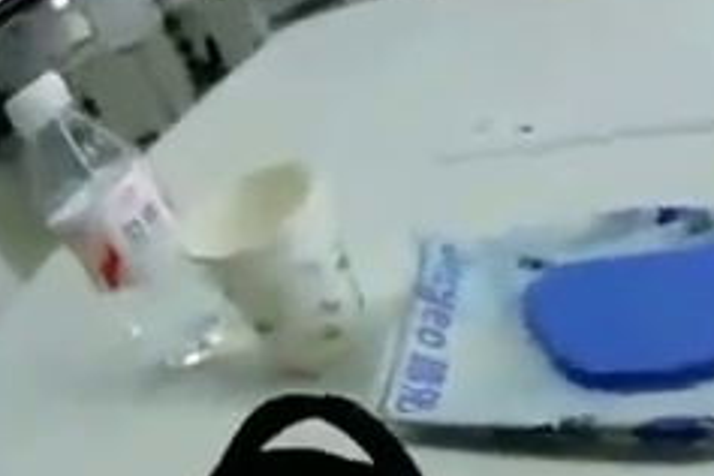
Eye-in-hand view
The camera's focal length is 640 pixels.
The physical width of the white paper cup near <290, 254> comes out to 2.2 inches.
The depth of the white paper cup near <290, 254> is 10.0 inches.
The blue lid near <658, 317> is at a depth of 9.1 inches.
